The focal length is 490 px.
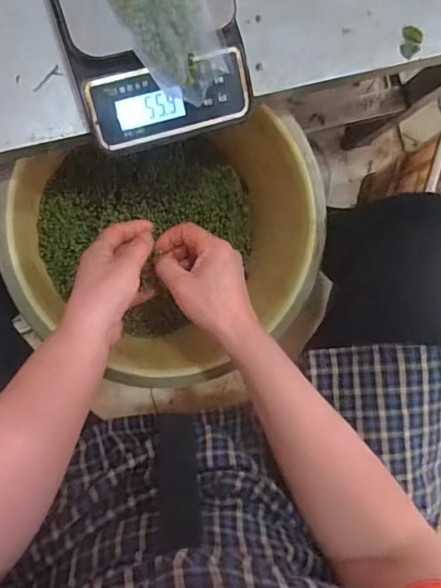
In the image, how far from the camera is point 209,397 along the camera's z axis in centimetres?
90.1

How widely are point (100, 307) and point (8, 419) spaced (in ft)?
0.358

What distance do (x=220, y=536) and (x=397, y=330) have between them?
0.758ft

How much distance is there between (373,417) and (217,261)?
0.193 m

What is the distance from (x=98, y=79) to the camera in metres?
0.416

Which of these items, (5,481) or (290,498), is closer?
(5,481)

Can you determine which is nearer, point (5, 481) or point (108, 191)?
point (5, 481)

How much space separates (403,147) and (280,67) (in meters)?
0.632

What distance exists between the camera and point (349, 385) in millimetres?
458

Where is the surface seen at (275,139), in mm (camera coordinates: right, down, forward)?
(63, -184, 589)

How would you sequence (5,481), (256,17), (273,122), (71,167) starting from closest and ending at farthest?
(5,481), (256,17), (273,122), (71,167)

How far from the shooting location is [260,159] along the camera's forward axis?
642mm

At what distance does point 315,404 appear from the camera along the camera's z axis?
41.2cm

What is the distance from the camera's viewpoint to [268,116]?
0.571 m

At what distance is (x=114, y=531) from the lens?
39.0 cm

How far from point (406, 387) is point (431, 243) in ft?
0.430

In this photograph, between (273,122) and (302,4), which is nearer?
(302,4)

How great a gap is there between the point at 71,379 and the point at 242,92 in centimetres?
29.8

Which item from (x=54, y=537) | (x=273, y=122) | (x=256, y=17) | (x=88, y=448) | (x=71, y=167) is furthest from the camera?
(x=71, y=167)

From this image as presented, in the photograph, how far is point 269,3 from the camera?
493 millimetres

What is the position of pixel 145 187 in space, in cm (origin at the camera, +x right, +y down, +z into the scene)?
(-10.2, -14.3, 65.2)

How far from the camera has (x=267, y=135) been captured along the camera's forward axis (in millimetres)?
594

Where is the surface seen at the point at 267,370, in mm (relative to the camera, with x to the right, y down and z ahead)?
(38, 64, 417)
